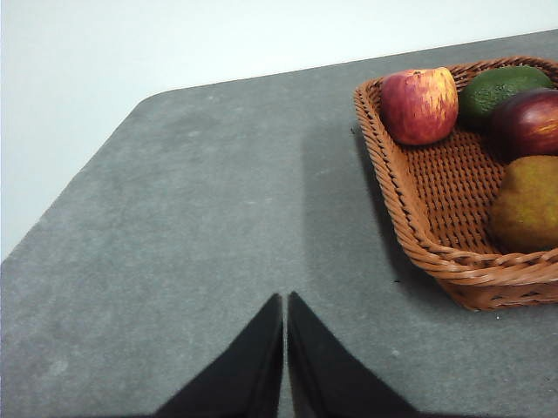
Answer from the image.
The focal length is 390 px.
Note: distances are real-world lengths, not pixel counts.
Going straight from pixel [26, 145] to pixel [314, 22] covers 59.7 centimeters.
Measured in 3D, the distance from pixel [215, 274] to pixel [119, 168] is 25.6 centimeters.
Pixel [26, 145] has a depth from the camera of 77.9 centimeters.
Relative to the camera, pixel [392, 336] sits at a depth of 23.6 centimeters.
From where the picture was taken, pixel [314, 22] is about 65.9 centimeters away.
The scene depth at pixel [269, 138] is 48.9 centimeters.
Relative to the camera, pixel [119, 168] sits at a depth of 48.6 centimeters.
